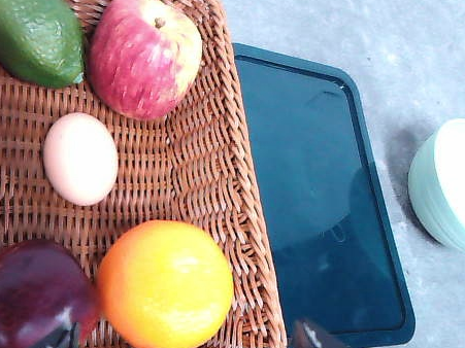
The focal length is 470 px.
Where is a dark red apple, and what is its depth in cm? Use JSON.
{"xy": [31, 289], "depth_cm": 21.3}
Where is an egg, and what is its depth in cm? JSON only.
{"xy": [79, 155], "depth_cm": 27.0}
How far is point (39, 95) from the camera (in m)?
0.314
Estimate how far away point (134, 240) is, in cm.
25.5
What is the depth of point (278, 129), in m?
0.419
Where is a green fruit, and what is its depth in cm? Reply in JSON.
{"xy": [15, 14], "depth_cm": 26.7}
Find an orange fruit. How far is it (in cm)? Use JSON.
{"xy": [164, 277], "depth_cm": 24.4}
